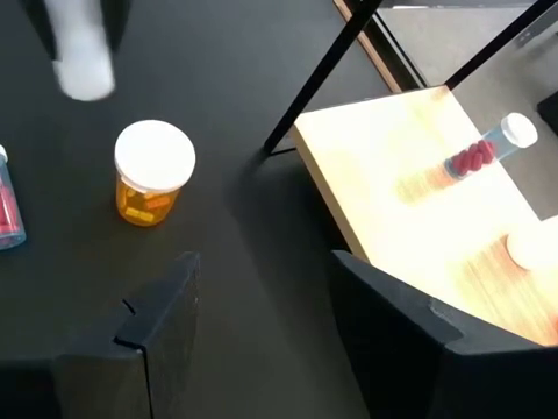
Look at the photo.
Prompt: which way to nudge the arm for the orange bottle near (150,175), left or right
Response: left

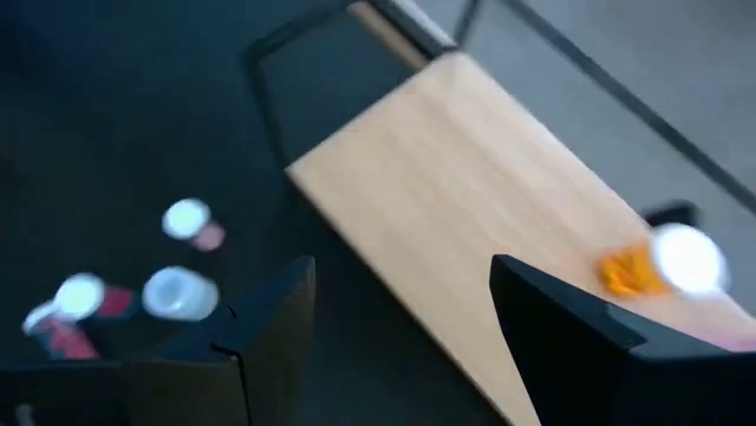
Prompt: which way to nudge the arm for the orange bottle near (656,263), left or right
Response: right

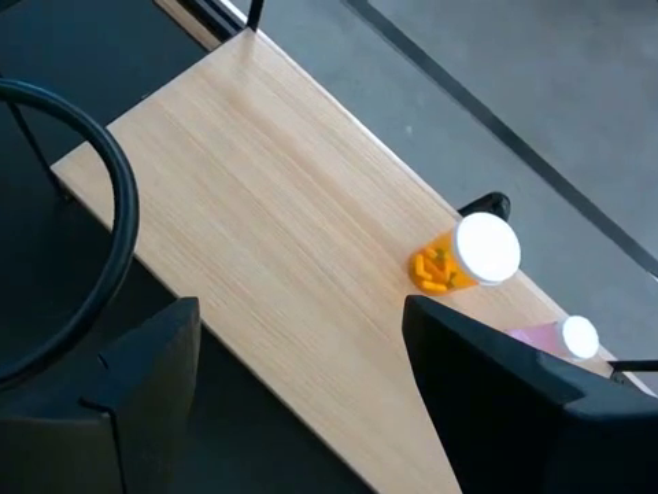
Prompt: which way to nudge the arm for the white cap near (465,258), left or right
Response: right

